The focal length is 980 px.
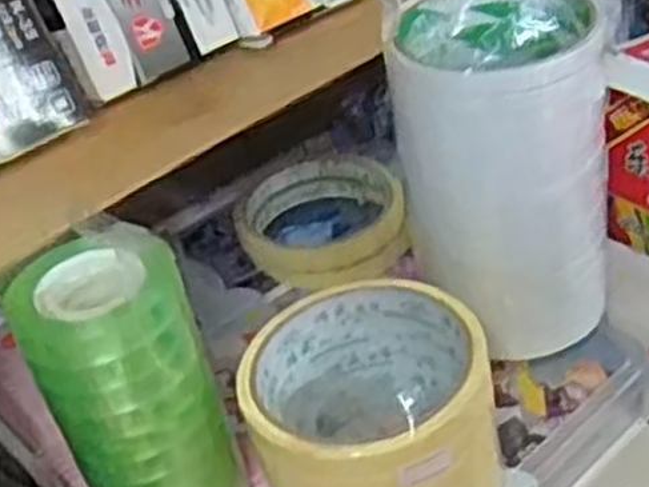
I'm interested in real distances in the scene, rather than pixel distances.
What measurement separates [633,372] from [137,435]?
0.218 m

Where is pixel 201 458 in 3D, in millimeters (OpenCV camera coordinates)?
(-44, 79, 374)

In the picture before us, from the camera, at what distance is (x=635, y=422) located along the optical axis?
43.9cm

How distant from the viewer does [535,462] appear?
38.8cm

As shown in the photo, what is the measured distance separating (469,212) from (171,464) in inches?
5.98

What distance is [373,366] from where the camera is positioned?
1.335 ft

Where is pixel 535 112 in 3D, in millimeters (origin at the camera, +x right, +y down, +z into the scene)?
(81, -51, 373)

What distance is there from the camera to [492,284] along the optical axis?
16.60 inches

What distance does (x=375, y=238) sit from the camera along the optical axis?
48.8cm

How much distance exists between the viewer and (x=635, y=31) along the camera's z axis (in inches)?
20.58

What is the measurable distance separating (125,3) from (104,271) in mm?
146

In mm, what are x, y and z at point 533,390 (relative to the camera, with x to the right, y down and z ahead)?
(91, 64, 419)

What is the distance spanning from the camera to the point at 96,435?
355mm

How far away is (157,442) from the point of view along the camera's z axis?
14.30 inches

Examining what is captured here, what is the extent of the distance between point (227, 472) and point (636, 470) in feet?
0.577

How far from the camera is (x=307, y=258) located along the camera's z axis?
0.489 metres

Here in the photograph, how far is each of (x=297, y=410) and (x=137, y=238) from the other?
0.337ft
